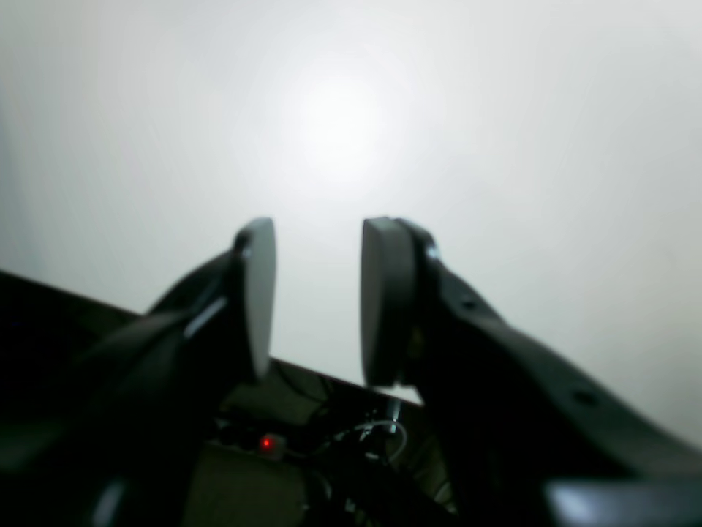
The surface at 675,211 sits 29.7 cm from the camera.
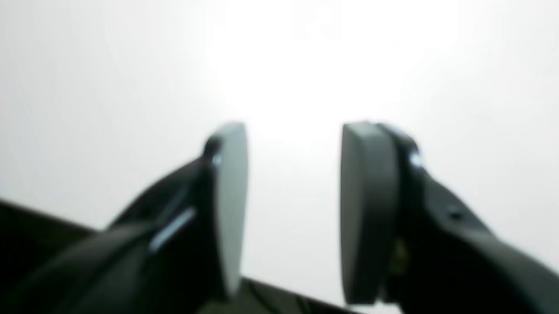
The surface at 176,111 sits 22.8 cm from the camera.
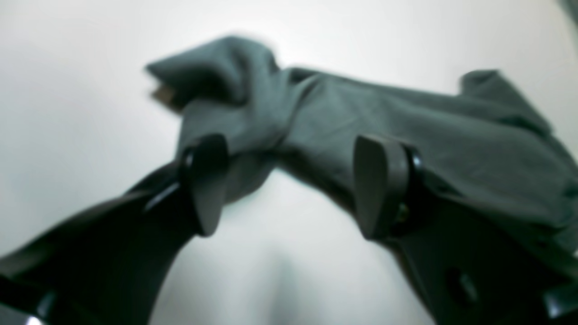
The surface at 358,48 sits 28.1 cm from the camera.
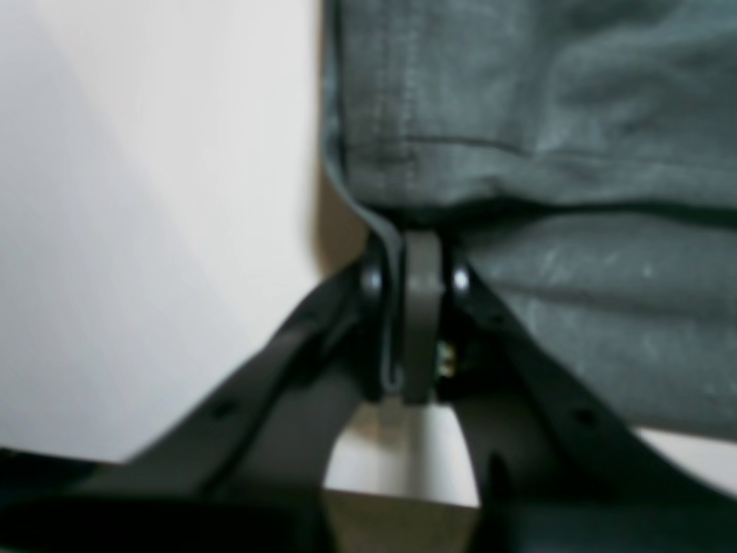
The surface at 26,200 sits 12.9 cm from the camera.
